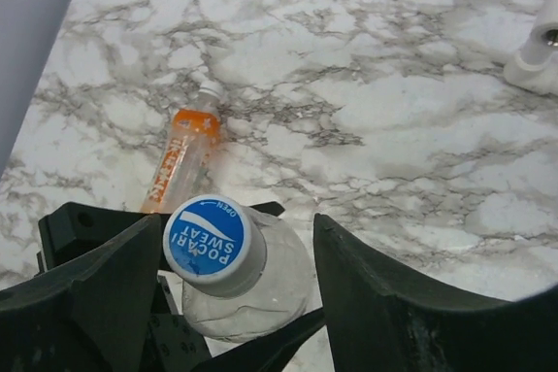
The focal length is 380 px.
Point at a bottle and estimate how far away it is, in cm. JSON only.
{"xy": [194, 131], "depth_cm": 47.0}
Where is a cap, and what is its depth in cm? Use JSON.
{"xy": [213, 245], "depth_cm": 12.0}
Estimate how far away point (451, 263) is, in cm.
41.3
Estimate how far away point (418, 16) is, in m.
0.484
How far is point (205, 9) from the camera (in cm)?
58.5
